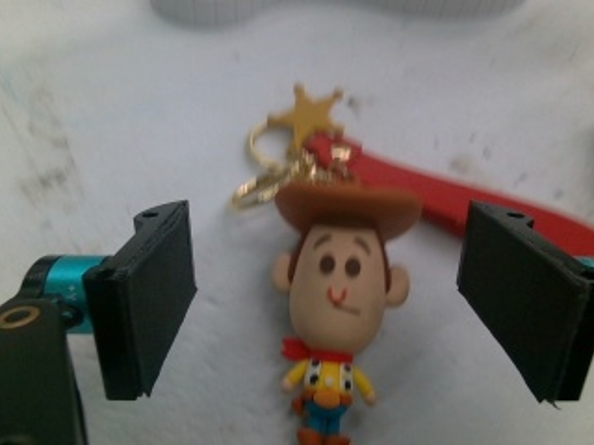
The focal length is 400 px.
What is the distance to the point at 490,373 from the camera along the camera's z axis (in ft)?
0.370

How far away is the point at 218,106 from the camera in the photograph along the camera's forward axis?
16.4cm

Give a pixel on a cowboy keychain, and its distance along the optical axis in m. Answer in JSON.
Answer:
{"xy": [340, 306], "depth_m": 0.097}

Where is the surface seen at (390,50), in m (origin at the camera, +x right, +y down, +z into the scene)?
(0.046, -0.085, 0.200)

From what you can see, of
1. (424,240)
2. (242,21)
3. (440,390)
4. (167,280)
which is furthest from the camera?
(242,21)

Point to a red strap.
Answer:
[470, 195]

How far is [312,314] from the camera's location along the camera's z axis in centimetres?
9.8

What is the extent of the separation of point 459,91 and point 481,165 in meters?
0.047

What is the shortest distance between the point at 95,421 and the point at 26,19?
186mm

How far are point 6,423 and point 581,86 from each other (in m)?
0.249

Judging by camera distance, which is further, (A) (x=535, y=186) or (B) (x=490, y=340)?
(A) (x=535, y=186)

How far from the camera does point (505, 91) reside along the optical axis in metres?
0.190

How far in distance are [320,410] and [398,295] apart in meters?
0.033

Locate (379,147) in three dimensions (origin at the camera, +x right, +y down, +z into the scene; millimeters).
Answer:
(33, -30, 160)

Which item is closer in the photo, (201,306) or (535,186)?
(201,306)

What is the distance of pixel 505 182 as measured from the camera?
0.156 meters

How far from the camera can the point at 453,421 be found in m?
0.104

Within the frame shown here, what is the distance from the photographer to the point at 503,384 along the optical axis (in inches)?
4.39

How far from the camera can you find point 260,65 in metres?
0.183

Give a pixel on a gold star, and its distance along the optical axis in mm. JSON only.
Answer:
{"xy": [307, 114], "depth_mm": 159}
